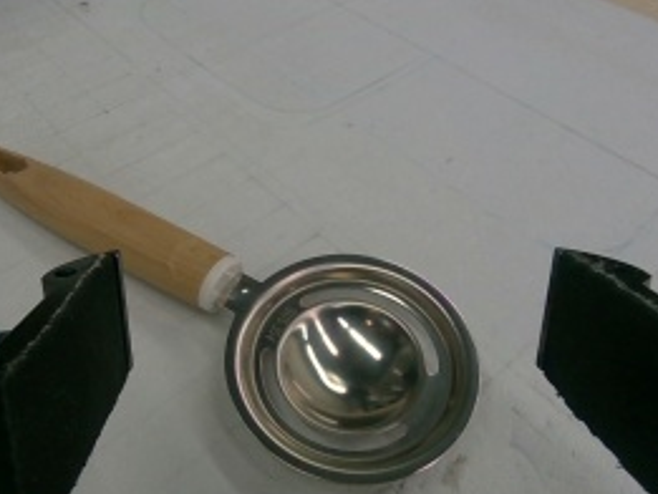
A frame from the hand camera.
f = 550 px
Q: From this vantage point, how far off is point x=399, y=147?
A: roughly 24.4 centimeters
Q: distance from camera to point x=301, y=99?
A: roughly 26.1 centimeters
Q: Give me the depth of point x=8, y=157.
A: roughly 20.0 centimeters
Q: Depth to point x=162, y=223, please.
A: roughly 17.8 centimeters
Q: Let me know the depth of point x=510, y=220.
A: roughly 22.2 centimeters
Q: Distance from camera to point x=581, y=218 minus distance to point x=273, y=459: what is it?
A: roughly 7.6 centimeters
